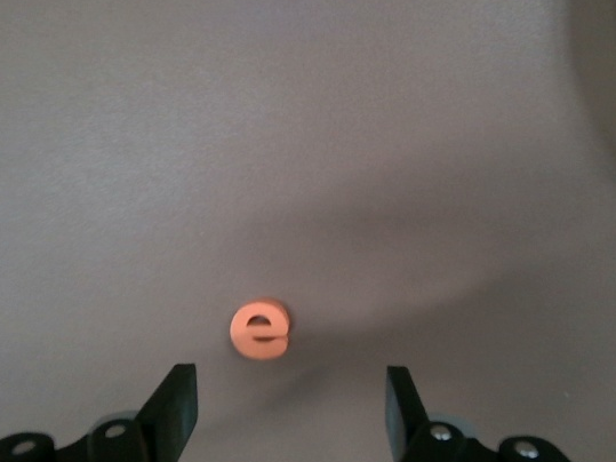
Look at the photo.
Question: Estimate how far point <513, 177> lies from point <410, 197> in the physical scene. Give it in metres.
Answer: 0.046 metres

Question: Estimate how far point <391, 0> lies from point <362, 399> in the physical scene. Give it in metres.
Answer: 0.177 metres

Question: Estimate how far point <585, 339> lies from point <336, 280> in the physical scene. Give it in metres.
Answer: 0.119 metres

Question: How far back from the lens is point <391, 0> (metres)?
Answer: 0.183 metres

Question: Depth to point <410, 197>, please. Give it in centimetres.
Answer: 19.3 centimetres

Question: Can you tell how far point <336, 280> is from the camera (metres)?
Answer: 0.198 metres

